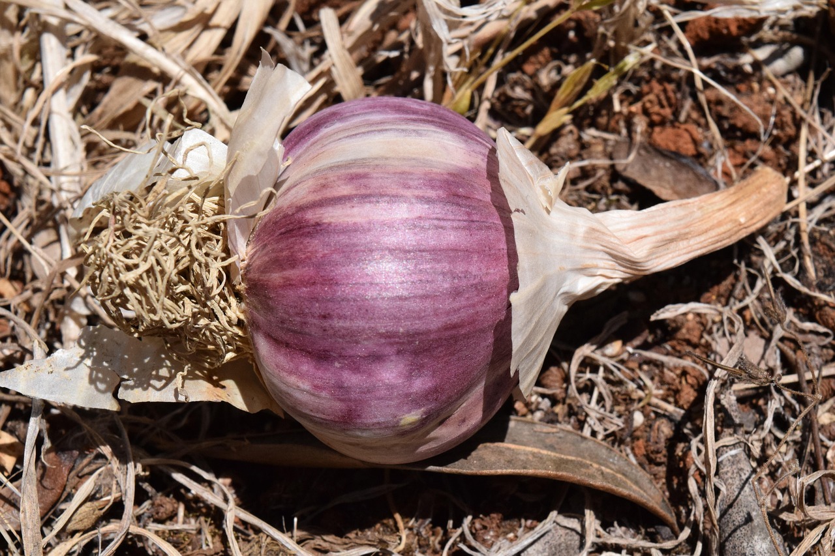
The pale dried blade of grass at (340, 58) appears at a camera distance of 15.2 cm.
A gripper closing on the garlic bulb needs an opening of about 4.2 cm.
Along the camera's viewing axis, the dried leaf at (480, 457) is 13.4 cm out.
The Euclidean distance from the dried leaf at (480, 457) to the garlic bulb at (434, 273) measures 3.6 cm.
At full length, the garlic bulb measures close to 6.9 cm.
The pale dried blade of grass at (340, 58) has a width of 0.3 cm.
